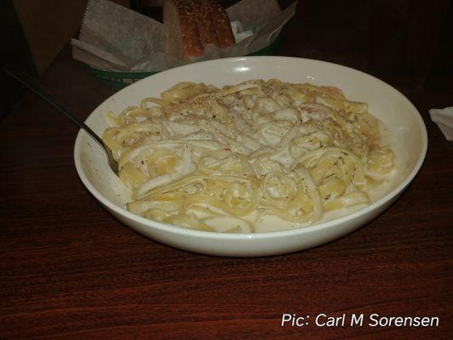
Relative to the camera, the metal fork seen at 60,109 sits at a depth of 22.7 inches.
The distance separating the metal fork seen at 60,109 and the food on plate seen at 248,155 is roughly 6.3 inches.
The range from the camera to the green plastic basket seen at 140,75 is 29.2 inches.
